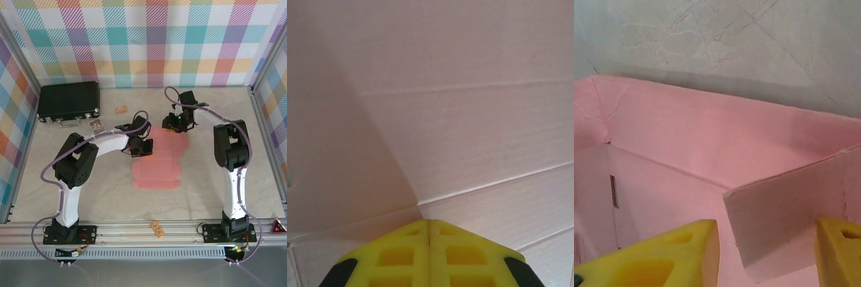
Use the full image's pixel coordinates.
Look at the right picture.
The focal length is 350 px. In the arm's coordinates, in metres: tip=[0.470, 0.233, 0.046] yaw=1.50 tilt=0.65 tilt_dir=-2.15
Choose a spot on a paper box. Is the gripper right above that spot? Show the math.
Paper box: at (809, 177)
Spot straight below the gripper: (766, 238)
Offset right in the image ≈ 0.010 m
Offset up in the image ≈ 0.017 m
Image right, in the arm's axes = (cos(yaw), sin(yaw)) = (cos(1.50), sin(1.50)) = (0.071, 0.997)
Image up, in the arm's axes = (-sin(yaw), cos(yaw)) = (-0.997, 0.071)
Move = offset right * image right + offset up * image up = 0.010 * (0.071, 0.997) + 0.017 * (-0.997, 0.071) = (-0.016, 0.011) m
New position = tip + move = (0.470, 0.233) + (-0.016, 0.011) = (0.454, 0.244) m
Distance to move = sqrt((-0.016)^2 + 0.011^2) = 0.019 m
Lined up (within 0.02 m)? 0.019 < 0.02, so yes
